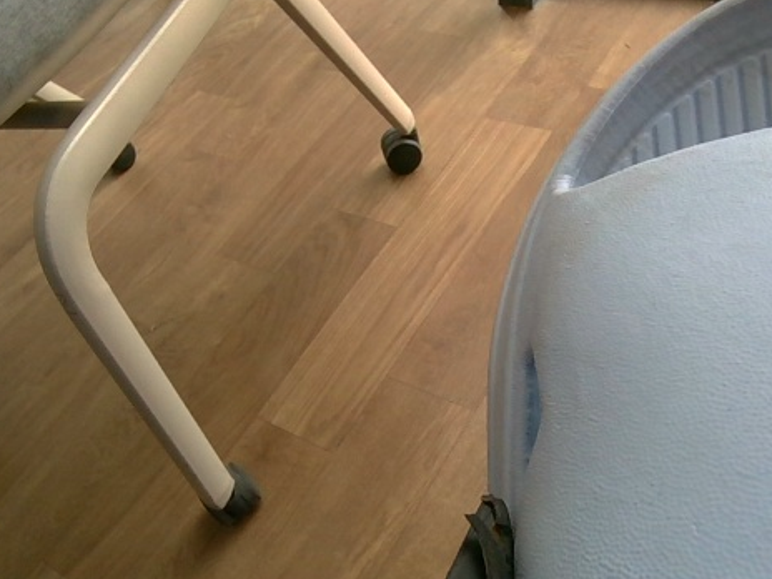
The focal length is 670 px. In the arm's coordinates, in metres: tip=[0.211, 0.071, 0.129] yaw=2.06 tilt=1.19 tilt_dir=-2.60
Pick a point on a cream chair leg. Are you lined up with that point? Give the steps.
Cream chair leg: at (100, 133)
Where the gripper would land, going straight down: (514, 515)
Error right in the picture ≈ -0.253 m
Error up in the picture ≈ 0.332 m
Picture right, in the arm's axes = (cos(yaw), sin(yaw)) = (cos(2.06), sin(2.06)) = (-0.470, 0.883)
Picture up, in the arm's axes = (-sin(yaw), cos(yaw)) = (-0.883, -0.470)
Move = error right × picture right + error up × picture up = -0.253 × (-0.470, 0.883) + 0.332 × (-0.883, -0.470) = (-0.174, -0.379) m
Target = tip + move = (0.211, 0.071) + (-0.174, -0.379) = (0.037, -0.308) m
Length of the move = √((-0.174)² + (-0.379)²) = 0.417 m
Lined up (within 0.02 m)? 0.417 ≥ 0.02, so no
